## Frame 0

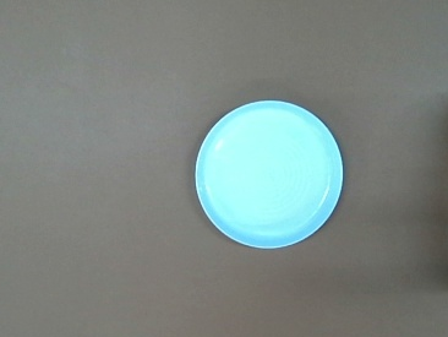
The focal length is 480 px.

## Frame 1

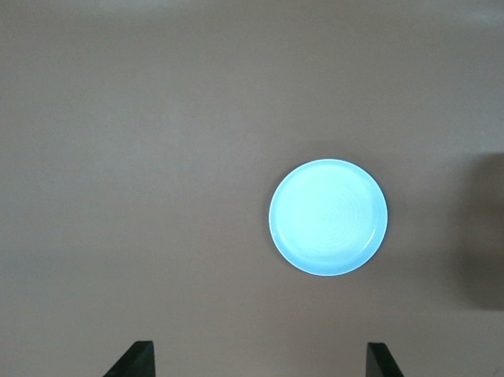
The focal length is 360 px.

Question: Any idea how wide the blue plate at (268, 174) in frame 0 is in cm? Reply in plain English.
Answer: I'd put it at 18.9 centimeters.

